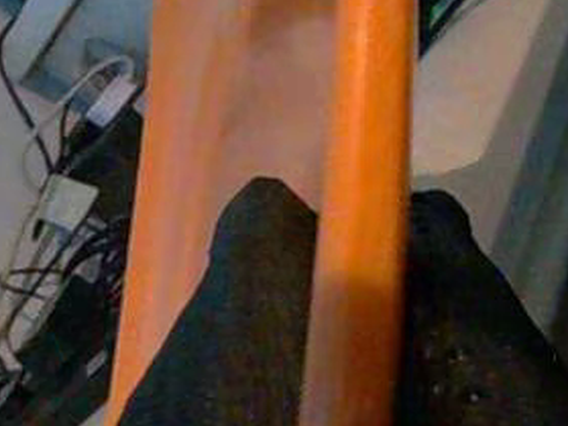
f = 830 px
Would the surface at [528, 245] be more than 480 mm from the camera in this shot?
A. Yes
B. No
B

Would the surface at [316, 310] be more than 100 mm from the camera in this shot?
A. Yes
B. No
B

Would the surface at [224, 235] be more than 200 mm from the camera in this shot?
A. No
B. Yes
A

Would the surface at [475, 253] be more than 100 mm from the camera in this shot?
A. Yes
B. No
B

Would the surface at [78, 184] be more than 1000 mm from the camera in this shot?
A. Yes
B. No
B

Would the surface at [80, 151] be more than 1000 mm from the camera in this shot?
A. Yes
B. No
B

